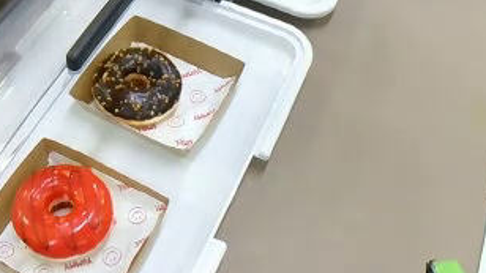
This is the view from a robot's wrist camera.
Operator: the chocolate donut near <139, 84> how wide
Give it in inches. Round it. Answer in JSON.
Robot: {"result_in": 4}
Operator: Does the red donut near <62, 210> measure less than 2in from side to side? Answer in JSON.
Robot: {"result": false}
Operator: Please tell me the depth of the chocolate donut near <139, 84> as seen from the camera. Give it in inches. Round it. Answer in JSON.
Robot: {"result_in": 23}
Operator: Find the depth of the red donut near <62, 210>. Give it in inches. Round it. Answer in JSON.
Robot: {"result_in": 20}
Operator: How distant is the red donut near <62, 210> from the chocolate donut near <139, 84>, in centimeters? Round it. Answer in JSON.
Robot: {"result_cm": 16}
